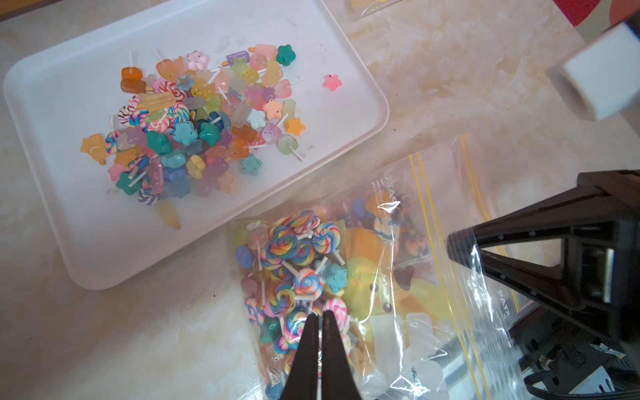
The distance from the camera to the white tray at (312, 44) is 295 mm.
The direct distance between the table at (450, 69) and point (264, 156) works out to 278 mm.
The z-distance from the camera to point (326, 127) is 275 mm.
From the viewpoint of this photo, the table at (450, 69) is 309 mm away.
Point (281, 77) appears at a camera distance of 283 mm.
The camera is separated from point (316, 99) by 281 mm.
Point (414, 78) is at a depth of 301 mm.
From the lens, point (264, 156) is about 262 mm away.
